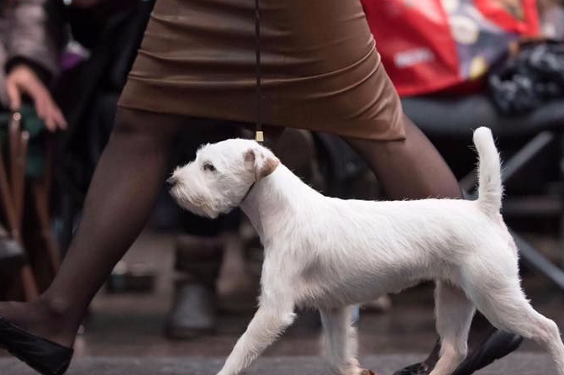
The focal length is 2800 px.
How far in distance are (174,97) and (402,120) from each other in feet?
1.77

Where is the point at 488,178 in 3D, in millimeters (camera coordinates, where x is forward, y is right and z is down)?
(5717, 423, -18)

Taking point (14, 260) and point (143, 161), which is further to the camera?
point (14, 260)

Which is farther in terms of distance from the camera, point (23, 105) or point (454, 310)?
point (23, 105)

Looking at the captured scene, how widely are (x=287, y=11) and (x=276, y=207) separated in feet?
1.87

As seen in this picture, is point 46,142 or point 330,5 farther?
point 46,142

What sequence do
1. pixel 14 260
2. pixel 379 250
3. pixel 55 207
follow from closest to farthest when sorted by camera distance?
pixel 379 250 < pixel 14 260 < pixel 55 207

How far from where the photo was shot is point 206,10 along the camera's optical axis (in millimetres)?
6223

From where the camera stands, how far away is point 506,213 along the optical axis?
12.2 metres

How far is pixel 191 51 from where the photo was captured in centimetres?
620

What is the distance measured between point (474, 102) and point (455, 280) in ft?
13.3

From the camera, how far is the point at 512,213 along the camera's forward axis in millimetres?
12400

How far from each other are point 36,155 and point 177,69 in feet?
11.3

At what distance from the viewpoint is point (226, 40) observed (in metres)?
6.20

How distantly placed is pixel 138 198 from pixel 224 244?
11.1ft

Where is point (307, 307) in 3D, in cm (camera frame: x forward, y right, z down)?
(582, 5, 25)

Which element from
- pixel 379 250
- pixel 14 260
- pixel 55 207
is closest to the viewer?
pixel 379 250

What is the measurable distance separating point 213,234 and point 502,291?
13.0 ft

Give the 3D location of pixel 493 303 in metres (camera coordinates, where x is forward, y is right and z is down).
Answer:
(5.65, 0.43, 0.23)

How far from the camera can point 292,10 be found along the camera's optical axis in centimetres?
613

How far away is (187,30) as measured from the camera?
6.22 meters

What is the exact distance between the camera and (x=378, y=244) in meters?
5.63

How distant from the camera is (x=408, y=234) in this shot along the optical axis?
5653 millimetres
